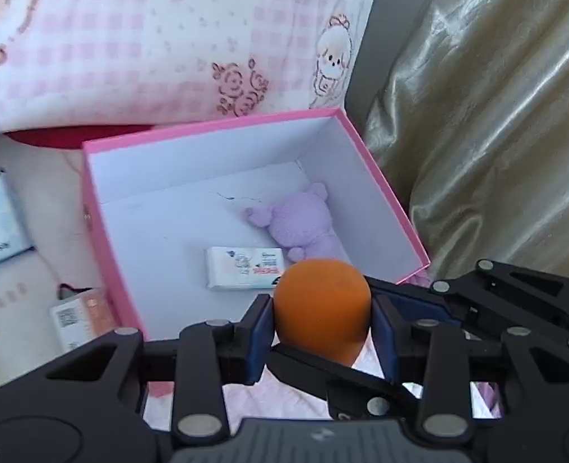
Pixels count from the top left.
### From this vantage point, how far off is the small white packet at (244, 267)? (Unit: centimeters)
Looks like 42.2 cm.

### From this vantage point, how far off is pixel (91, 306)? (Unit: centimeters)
Looks like 33.3 cm.

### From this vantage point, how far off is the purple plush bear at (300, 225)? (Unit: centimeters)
Looks like 45.8 cm.

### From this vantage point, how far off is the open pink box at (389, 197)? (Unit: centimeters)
Looks like 43.4 cm.

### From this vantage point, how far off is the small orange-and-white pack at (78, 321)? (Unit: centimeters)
Looks like 32.3 cm.

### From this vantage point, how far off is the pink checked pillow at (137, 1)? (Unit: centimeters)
Looks like 34.7 cm.

